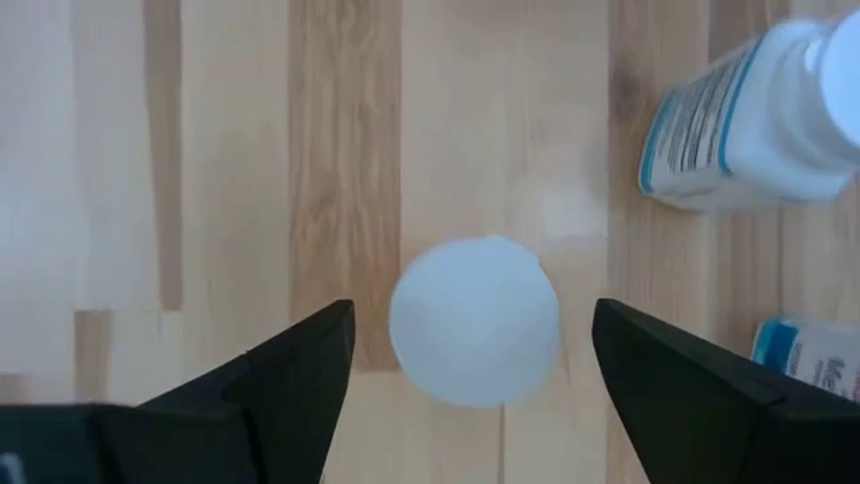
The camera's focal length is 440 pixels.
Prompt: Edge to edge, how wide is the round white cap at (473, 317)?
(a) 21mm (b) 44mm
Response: (b) 44mm

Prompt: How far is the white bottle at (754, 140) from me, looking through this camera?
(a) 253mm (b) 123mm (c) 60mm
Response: (b) 123mm

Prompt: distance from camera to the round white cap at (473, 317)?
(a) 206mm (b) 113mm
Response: (b) 113mm

